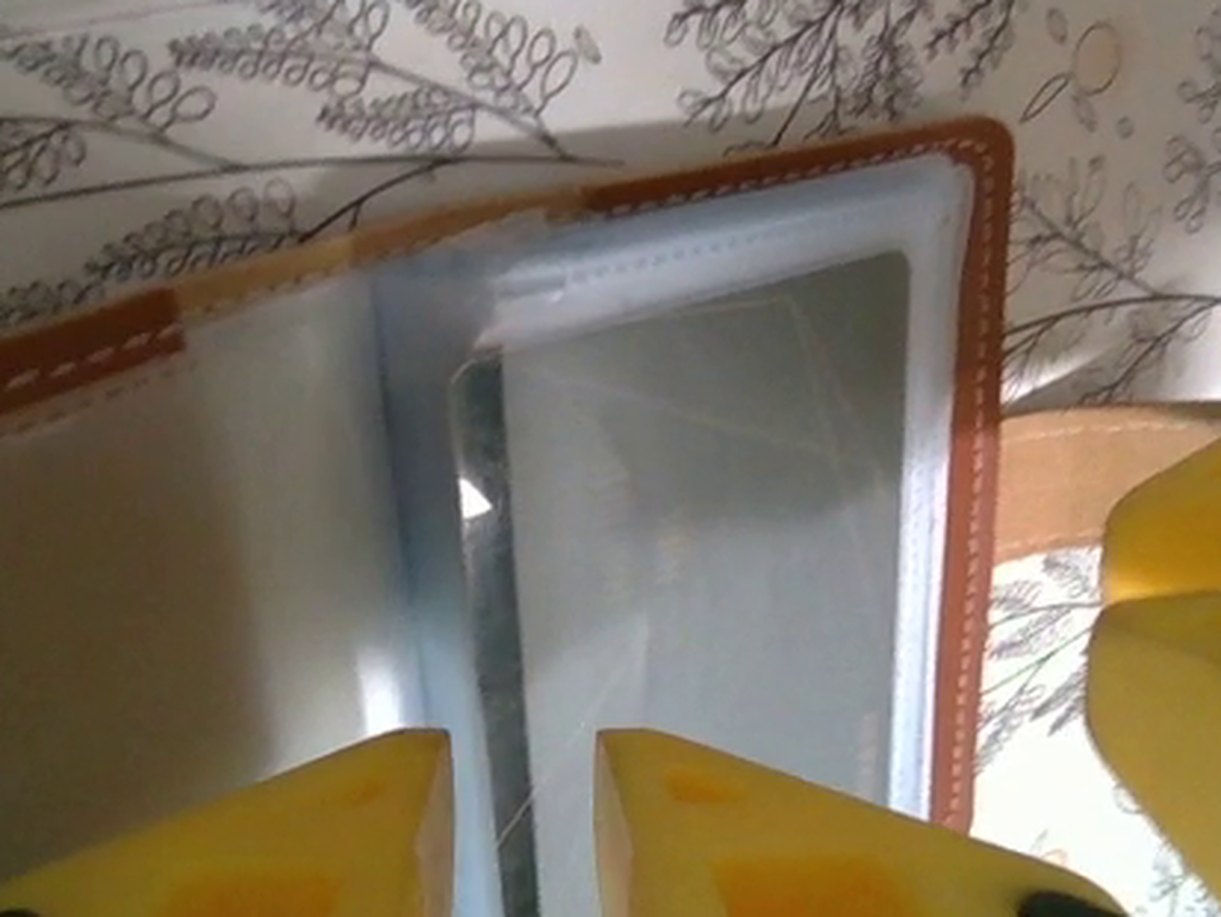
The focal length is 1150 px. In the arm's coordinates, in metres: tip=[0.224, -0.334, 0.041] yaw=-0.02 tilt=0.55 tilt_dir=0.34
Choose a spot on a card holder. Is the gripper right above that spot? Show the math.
Card holder: pixel (508, 473)
Spot straight below the gripper: (466, 713)
Offset right in the picture ≈ 0.005 m
Offset up in the picture ≈ 0.022 m
Picture right, in the arm's axes = (cos(yaw), sin(yaw)) = (cos(-0.02), sin(-0.02)) = (1.000, -0.020)
Picture up, in the arm's axes = (-sin(yaw), cos(yaw)) = (0.020, 1.000)
Move = offset right * picture right + offset up * picture up = 0.005 * (1.000, -0.020) + 0.022 * (0.020, 1.000) = (0.005, 0.022) m
New position = tip + move = (0.224, -0.334) + (0.005, 0.022) = (0.229, -0.312) m
Length of the move = sqrt(0.005^2 + 0.022^2) = 0.023 m
Lined up (within 0.02 m)? 0.023 >= 0.02, so no
